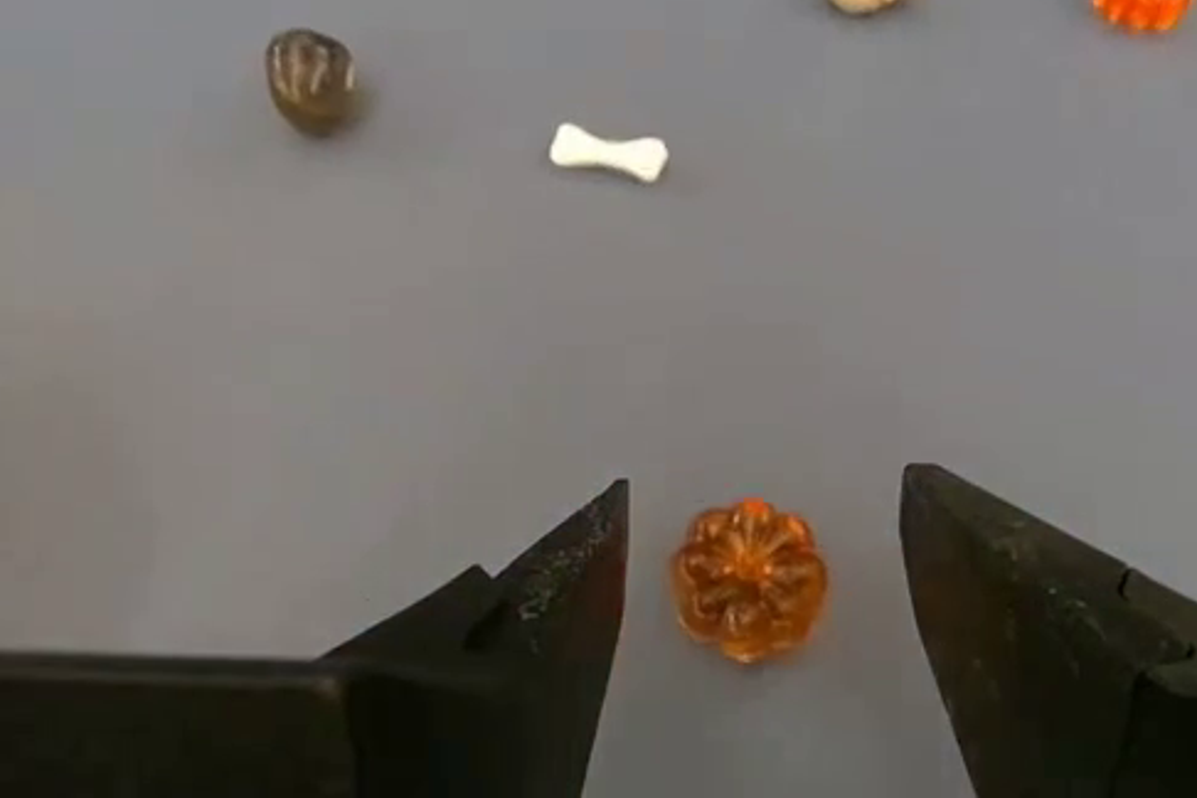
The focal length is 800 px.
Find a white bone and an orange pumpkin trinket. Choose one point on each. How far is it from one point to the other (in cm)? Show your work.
White bone: at (634, 156), depth ≈ 17.0 cm
Orange pumpkin trinket: at (749, 575), depth ≈ 11.6 cm
Difference across the image ≈ 7.7 cm
Depth difference = 17.0 − 11.6 = 5.4 cm
Distance = √(difference across the image² + depth difference²) = √(7.7² + 5.4²) = 9.4 cm
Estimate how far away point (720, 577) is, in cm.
11.6
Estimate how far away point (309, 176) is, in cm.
17.4
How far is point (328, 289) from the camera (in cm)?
15.6
